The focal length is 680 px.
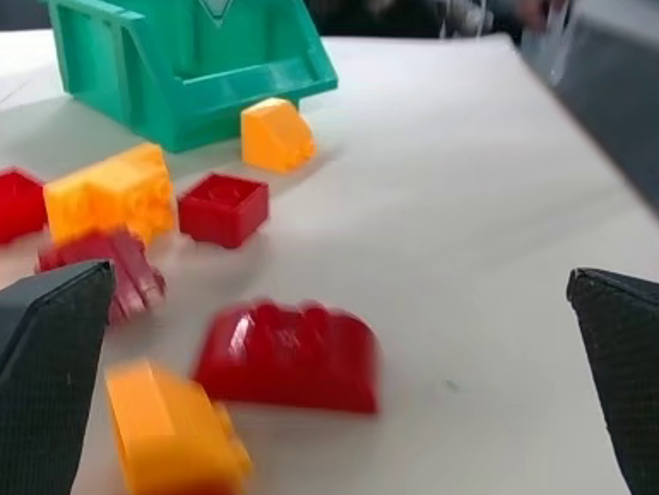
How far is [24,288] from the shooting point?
82mm

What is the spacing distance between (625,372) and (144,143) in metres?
0.42

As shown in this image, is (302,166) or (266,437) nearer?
(266,437)

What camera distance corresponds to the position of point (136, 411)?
0.18 m

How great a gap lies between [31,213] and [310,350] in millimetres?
185

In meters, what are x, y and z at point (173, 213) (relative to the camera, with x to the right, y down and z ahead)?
(-0.082, -0.018, 0.354)

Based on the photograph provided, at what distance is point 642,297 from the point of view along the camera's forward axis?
0.09m

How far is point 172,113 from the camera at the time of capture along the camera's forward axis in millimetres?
419

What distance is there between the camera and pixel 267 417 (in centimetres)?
23.0

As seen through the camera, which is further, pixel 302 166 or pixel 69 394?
pixel 302 166

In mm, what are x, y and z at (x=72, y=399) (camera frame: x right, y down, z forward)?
(-32, 19, 83)

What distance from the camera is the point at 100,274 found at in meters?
0.10

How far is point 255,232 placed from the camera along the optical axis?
34.4cm

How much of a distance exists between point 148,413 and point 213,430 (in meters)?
0.02

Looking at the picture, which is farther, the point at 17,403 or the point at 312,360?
the point at 312,360

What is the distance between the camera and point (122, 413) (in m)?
0.18

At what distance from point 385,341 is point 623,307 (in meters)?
0.18

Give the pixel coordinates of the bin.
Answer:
[175,57]
